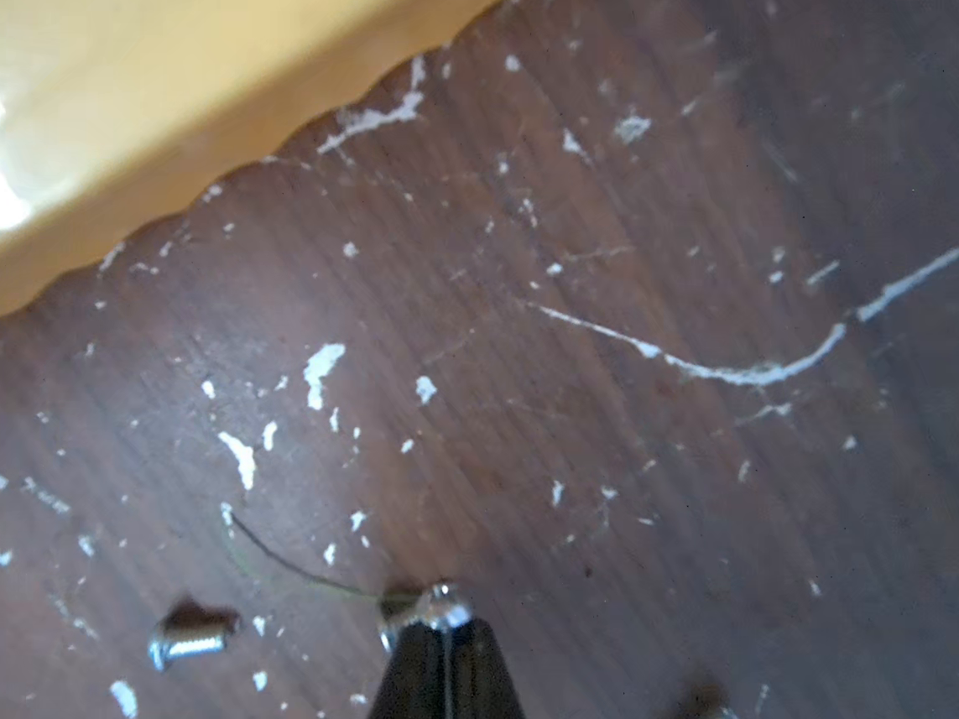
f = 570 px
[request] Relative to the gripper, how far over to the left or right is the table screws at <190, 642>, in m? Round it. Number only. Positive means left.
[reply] 0.05
